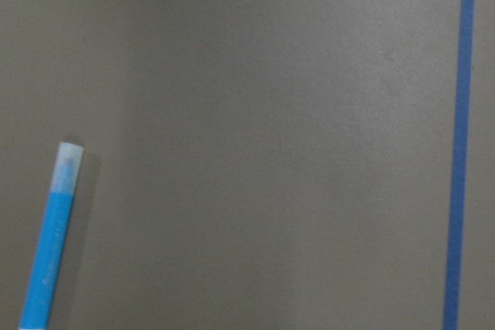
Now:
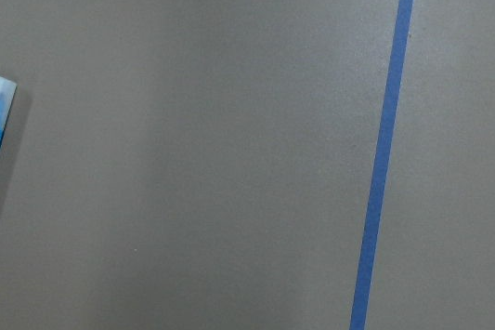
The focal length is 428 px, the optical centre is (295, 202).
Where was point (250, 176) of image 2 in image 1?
[292, 202]
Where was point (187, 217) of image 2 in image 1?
[232, 247]
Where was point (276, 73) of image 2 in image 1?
[311, 99]
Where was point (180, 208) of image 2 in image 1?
[225, 239]
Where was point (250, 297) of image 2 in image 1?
[300, 324]
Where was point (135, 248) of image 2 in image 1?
[182, 282]
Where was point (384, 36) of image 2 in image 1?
[416, 55]
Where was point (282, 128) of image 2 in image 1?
[322, 153]
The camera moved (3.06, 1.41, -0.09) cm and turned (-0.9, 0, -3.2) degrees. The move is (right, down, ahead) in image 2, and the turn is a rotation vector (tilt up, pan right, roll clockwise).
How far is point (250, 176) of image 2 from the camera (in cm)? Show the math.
Match in image 1: (292, 202)
Lens distortion: small
Corrected for the turn = (292, 202) rotated by (0.9, 0, 3.2) degrees = (292, 195)
Shift in x = 292 - 250 = 42 px
Pixels from centre = 292 - 295 = -3 px
Depth = (focal length × move right - pixels from centre × move ahead) / shift = (428 × 3.06 - (-3) × (-0.09)) / 42 = (1309.68 - 0.27) / 42 = 1309.41 / 42 = 31.2 cm
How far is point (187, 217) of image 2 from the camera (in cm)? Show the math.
Match in image 1: (232, 247)
Lens distortion: small
Corrected for the turn = (232, 247) rotated by (0.9, 0, 3.2) degrees = (230, 237)
Shift in x = 230 - 187 = 43 px
Pixels from centre = 230 - 295 = -65 px
Depth = (focal length × move right - pixels from centre × move ahead) / shift = (428 × 3.06 - (-65) × (-0.09)) / 43 = (1309.68 - 5.85) / 43 = 1303.83 / 43 = 30.3 cm
